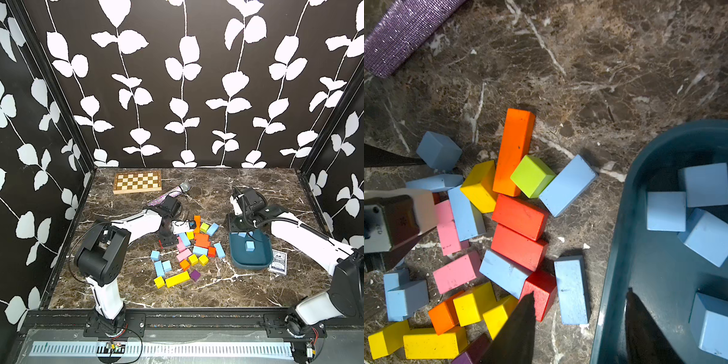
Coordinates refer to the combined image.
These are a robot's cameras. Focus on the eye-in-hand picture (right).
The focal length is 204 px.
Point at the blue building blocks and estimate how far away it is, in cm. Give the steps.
Position in the image: (709, 235)
Edge pixels: (697, 253), (720, 219)
Size in the image = √((720 − 697)² + (253 − 219)²) = 41 px
Physical size ≈ 3.0 cm
Depth = focal length × physical size ÷ size in the image = 204 × 3.0 ÷ 41 = 14.9 cm
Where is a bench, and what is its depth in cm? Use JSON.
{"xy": [634, 63], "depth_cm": 20.4}
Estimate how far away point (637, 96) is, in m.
0.204
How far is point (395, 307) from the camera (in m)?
0.256
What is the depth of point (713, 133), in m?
0.133
